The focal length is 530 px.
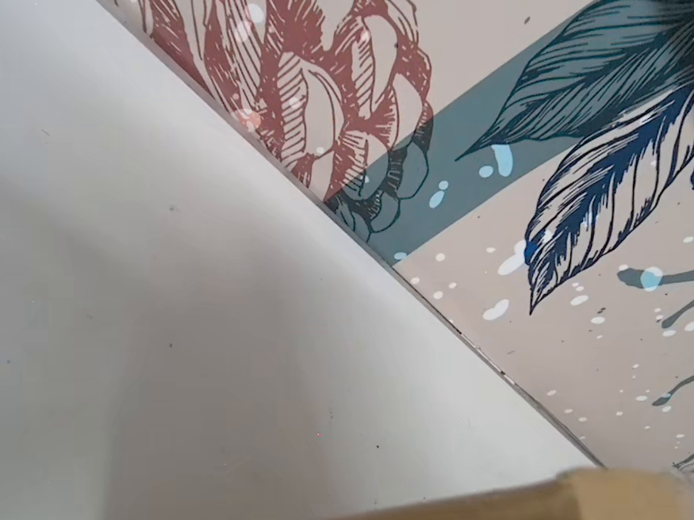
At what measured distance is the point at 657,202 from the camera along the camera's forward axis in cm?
43.0

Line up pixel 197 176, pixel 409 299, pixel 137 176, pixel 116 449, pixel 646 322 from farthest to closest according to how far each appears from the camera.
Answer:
pixel 646 322 > pixel 409 299 > pixel 197 176 > pixel 137 176 > pixel 116 449

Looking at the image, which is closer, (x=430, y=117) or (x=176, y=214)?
(x=176, y=214)

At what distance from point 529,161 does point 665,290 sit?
0.202m

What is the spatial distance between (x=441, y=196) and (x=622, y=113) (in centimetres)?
13.1

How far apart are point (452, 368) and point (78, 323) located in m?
0.316

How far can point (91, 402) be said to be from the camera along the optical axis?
0.195 meters

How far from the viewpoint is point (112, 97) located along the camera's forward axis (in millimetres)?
265

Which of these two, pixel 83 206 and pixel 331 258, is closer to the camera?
pixel 83 206

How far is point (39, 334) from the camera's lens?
0.623ft

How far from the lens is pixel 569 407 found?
2.078ft

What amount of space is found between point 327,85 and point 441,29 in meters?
0.078

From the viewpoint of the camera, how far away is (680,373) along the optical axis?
22.81 inches

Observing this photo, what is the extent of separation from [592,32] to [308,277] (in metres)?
0.220

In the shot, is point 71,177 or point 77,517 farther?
point 71,177

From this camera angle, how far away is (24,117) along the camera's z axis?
0.727 ft

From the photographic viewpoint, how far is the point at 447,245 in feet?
1.514

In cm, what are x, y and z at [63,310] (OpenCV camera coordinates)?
(-11.0, 1.9, 20.1)

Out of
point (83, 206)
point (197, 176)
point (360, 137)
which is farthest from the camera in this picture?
point (360, 137)

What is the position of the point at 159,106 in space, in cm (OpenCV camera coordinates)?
(-10.1, -7.5, 28.8)

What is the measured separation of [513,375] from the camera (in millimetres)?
588

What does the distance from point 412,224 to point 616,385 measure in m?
0.332

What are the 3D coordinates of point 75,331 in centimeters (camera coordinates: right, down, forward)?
(-10.6, 2.7, 20.1)
